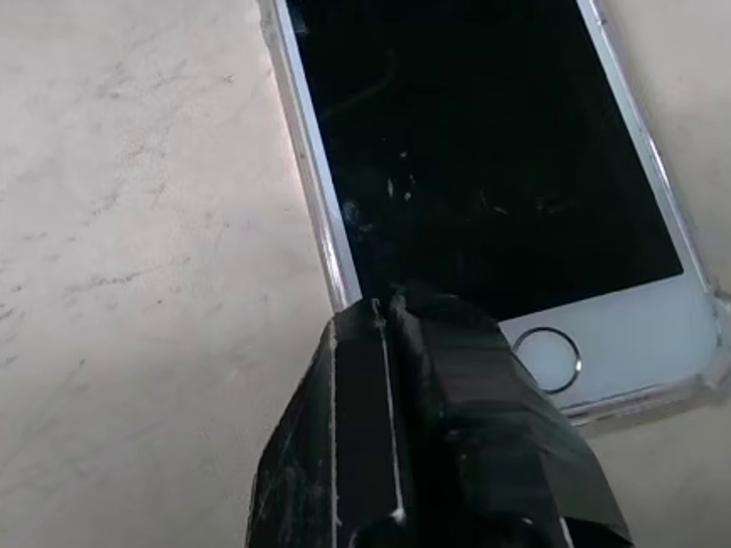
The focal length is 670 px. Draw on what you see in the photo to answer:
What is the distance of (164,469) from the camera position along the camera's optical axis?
10.2cm

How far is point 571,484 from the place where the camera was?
0.061 metres

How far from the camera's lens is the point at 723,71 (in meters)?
0.113

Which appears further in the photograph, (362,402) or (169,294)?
(169,294)

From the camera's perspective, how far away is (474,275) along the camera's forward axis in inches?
4.10

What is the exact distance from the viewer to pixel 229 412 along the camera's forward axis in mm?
104

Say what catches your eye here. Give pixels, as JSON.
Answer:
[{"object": "clear plastic phone case", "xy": [726, 351]}]

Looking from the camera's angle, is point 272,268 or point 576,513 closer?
point 576,513

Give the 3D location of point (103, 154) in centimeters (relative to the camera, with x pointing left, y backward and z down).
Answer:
(4.7, -11.6, -2.1)

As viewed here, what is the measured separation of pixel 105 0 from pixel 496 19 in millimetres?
72

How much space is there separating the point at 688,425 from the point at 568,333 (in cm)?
2.1

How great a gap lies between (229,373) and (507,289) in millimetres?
45

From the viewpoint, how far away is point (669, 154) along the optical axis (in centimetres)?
10.9

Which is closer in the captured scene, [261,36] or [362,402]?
[362,402]

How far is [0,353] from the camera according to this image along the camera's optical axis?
0.353ft

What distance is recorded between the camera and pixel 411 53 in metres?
0.112

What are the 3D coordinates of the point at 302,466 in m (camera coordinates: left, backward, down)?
(0.006, -0.062, 0.018)

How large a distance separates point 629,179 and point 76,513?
0.333ft
